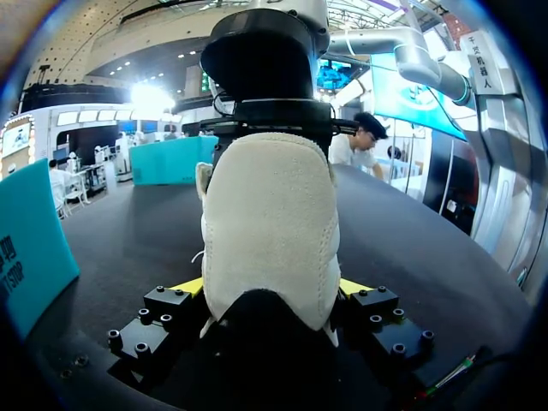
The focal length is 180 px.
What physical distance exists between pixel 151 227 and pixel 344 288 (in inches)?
10.88

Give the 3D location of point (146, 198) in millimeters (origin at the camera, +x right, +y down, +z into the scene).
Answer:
(-313, -28, 372)

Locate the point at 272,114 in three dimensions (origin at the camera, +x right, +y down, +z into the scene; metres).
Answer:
(0.000, -0.071, 0.121)

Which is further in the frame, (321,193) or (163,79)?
(163,79)

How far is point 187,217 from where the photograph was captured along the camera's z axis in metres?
0.28

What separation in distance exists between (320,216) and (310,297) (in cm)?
3.6

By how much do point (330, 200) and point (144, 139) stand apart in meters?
6.18

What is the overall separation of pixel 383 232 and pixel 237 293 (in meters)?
0.26

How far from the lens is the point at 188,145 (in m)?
0.45

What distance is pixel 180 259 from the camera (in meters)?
0.18

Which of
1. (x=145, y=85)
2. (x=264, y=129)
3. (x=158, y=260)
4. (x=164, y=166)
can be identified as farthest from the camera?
(x=145, y=85)

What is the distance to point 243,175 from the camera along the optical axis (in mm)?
75

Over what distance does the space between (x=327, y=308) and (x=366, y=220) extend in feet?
0.85

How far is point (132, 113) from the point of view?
3.99m

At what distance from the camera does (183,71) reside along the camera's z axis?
4.45m

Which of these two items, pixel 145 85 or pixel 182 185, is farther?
pixel 145 85

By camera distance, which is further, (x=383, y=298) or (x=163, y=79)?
(x=163, y=79)

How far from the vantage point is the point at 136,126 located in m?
4.04

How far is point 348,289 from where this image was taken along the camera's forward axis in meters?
0.09

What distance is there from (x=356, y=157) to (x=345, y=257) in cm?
114.7

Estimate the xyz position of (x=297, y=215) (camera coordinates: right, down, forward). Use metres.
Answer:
(0.010, 0.002, 0.073)

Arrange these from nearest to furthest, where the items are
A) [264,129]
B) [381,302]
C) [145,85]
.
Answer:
[381,302], [264,129], [145,85]

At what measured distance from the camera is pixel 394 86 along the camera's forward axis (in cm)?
97.3
